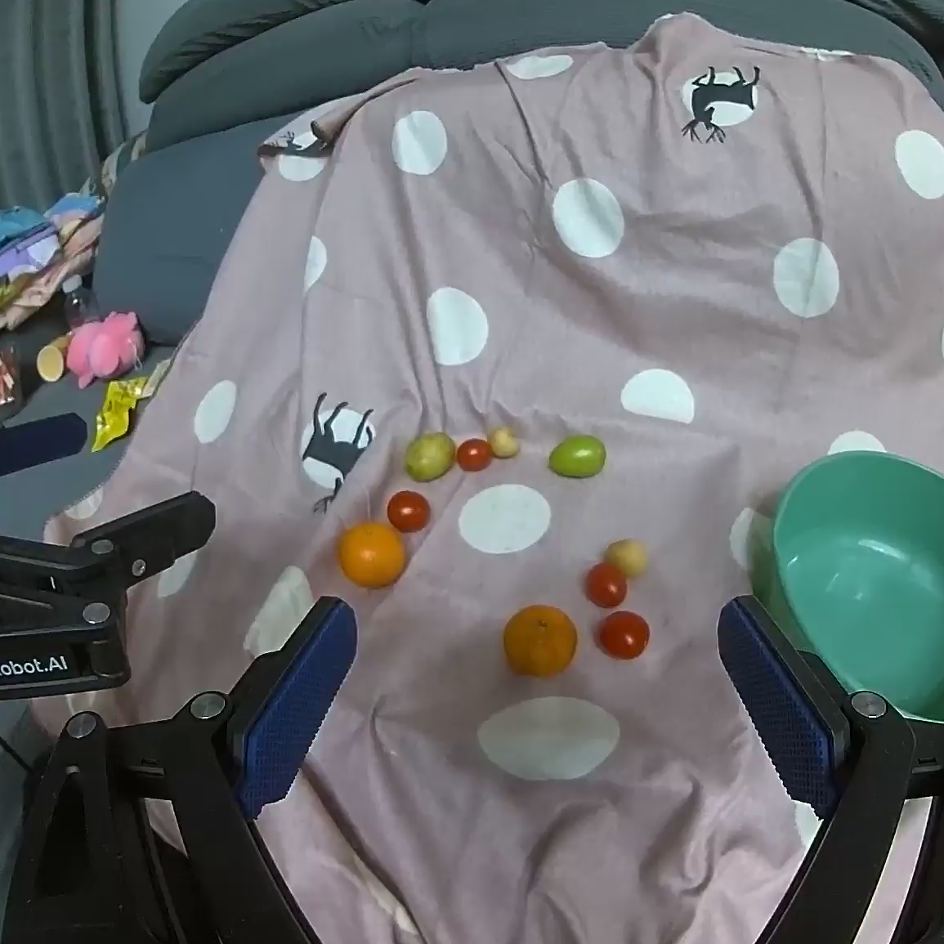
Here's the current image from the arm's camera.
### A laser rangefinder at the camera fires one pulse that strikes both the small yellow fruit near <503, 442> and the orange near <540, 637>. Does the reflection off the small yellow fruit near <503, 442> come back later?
yes

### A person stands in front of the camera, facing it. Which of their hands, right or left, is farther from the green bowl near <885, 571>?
right

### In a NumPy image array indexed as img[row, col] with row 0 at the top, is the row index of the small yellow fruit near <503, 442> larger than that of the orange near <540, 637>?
no

